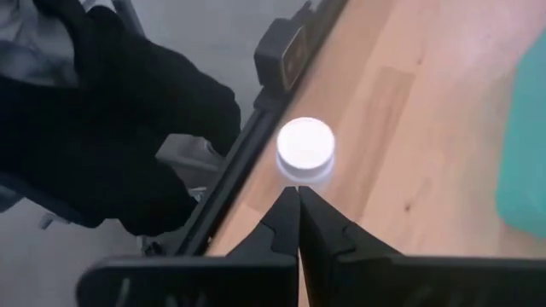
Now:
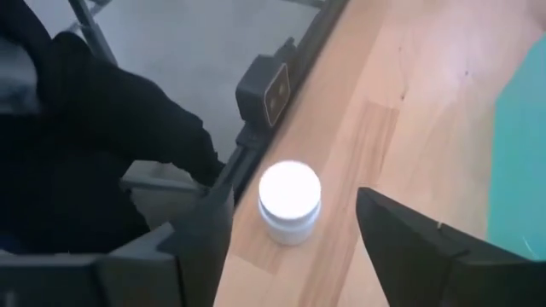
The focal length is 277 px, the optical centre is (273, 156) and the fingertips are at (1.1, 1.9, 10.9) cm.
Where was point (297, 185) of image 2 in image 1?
[313, 139]
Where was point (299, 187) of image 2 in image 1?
[314, 141]
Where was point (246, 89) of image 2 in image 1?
[263, 53]
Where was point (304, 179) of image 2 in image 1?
[319, 132]
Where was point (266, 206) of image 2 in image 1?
[284, 157]
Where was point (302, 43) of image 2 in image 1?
[320, 7]
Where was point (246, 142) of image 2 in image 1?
[263, 105]
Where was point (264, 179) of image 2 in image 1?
[281, 135]
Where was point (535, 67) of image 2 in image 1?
out of view
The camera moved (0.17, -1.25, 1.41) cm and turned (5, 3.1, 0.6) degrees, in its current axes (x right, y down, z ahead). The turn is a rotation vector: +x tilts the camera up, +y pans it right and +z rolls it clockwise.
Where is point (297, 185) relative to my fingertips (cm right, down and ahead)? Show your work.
Match in image 1: (313, 139)
Lens distortion: small
Without the rotation = (313, 139) rotated by (-5, -3.1, -0.6) degrees = (298, 163)
Parallax in y = 163 - 185 = -22 px
Pixels from centre = 163 - 156 = 7 px
Depth = (focal length · move down - pixels from centre · move ahead) / parallax = (277 · (-1.25) - 7 · 1.41) / (-22) = (-346.25 - 9.87) / (-22) = -356.12 / (-22) = 16.2 cm
Right of the camera = (x - centre x) · depth / focal length = (297 - 273) · 16.2 / 277 = 1.4 cm
Down from the camera = (y - centre y) · depth / focal length = (185 - 156) · 16.2 / 277 = 1.7 cm
Offset = (right, down, depth) - fingertips = (1.4, 1.7, 16.2) - (1.1, 1.9, 10.9) = (0.3, -0.2, 5.3) cm
Between the fingers? no
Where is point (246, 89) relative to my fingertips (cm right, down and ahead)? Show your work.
Match in image 1: (263, 53)
Lens distortion: small, but there's too little parallax to triangulate reliably
Depth by eye ≈ 20.6 cm
Right of the camera = (x - centre x) · depth / focal length = (246 - 273) · 20.6 / 277 = -2.0 cm
Down from the camera = (y - centre y) · depth / focal length = (89 - 156) · 20.6 / 277 = -5.0 cm
Offset = (right, down, depth) - fingertips = (-2.0, -5.0, 20.6) - (1.1, 1.9, 10.9) = (-3.1, -6.9, 9.7) cm
Between the fingers? no
